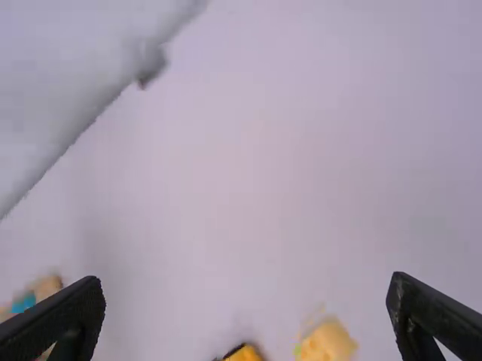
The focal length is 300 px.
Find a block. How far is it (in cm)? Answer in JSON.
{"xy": [328, 343], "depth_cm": 27.4}
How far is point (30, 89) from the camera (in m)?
0.425
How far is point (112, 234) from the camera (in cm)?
45.7
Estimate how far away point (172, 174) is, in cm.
39.4
